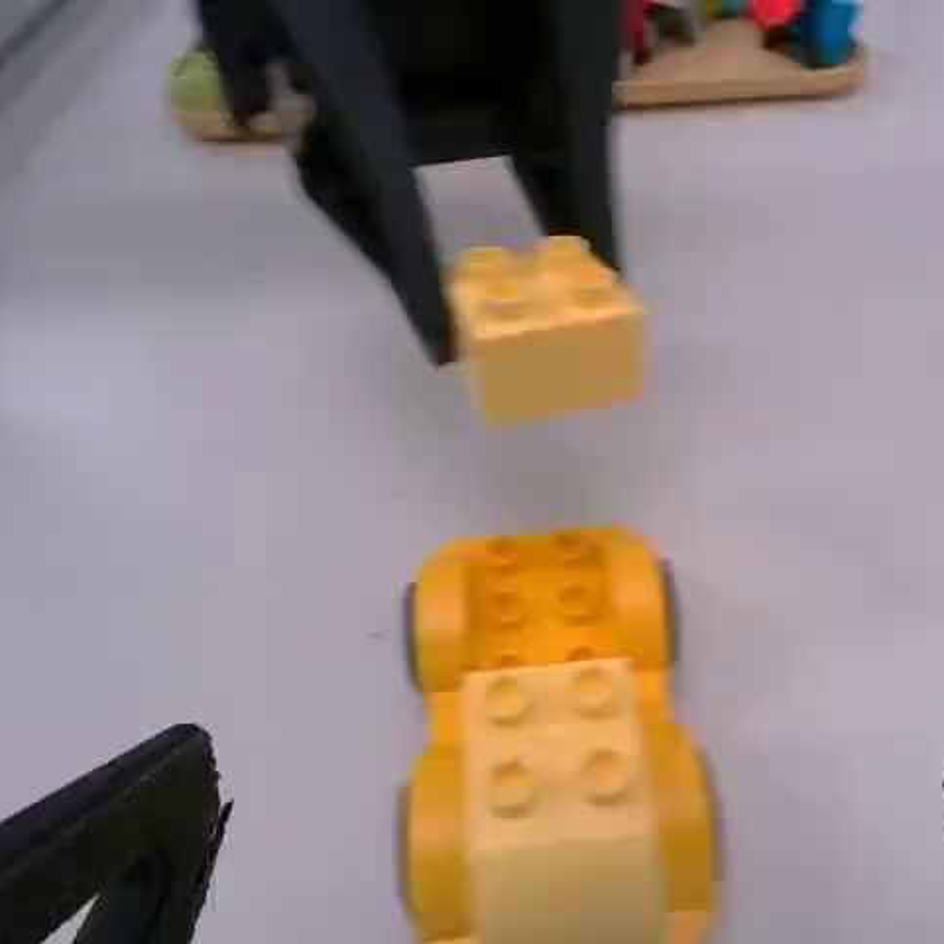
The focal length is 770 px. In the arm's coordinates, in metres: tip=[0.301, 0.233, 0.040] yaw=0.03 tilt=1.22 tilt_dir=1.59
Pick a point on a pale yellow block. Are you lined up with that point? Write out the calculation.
Pale yellow block: at (565, 846)
Going straight down, the gripper lands at: (586, 875)
Error right in the picture: about -0.004 m
Error up in the picture: about 0.004 m
Picture right, in the arm's axes = (cos(yaw), sin(yaw)) = (cos(0.03), sin(0.03)) = (1.000, 0.030)
Picture up, in the arm's axes = (-sin(yaw), cos(yaw)) = (-0.030, 1.000)
Move = error right * picture right + error up * picture up = -0.004 * (1.000, 0.030) + 0.004 * (-0.030, 1.000) = (-0.004, 0.004) m
Goal = tip + move = (0.301, 0.233) + (-0.004, 0.004) = (0.297, 0.237) m
Length of the move = sqrt((-0.004)^2 + 0.004^2) = 0.006 m
Lined up (within 0.02 m)? 0.006 < 0.02, so yes
